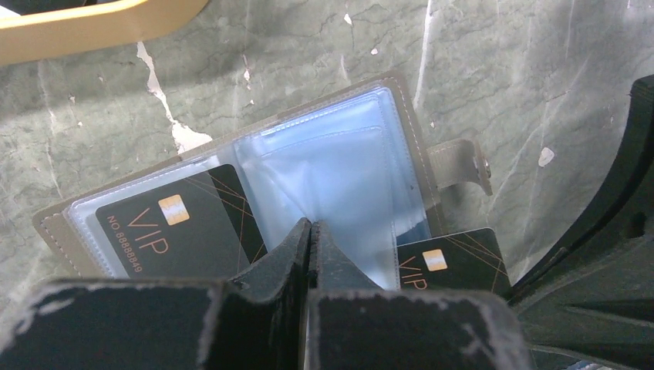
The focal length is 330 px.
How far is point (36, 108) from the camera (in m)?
0.127
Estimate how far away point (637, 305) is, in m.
0.119
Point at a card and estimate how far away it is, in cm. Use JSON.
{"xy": [180, 229], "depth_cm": 13.8}
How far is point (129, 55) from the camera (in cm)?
13.0
